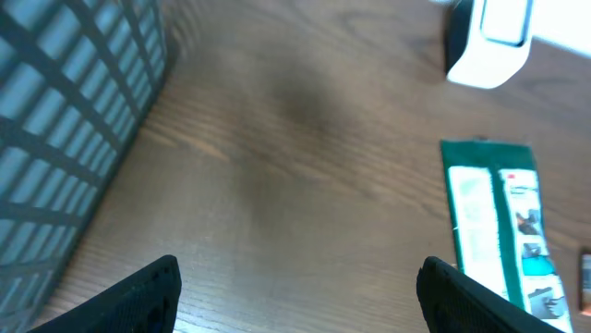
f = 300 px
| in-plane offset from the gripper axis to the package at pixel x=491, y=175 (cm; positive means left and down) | [-25.0, 10.6] |
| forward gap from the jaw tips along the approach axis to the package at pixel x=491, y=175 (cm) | 26.9 |
